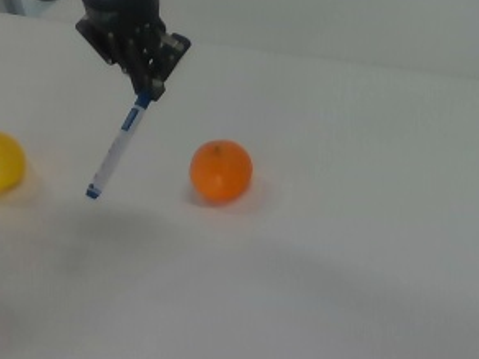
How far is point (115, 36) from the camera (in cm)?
104.7
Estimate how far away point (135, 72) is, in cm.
110.3
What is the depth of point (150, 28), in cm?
102.2
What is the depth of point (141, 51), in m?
1.051
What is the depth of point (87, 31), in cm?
107.3
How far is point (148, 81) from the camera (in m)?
1.093
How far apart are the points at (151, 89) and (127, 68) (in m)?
0.036
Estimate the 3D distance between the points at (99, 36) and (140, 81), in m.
0.070
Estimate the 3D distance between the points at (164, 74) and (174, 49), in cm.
4.6
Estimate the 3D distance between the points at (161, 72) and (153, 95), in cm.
5.3
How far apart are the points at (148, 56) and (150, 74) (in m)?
0.023
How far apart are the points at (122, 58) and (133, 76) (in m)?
0.036
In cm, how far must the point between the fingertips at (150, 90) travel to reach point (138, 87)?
1.5
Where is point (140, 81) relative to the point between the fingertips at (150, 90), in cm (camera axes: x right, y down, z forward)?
-0.9, -1.1, -1.1
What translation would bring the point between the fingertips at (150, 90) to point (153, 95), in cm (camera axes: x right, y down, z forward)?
0.7, 0.6, -1.6
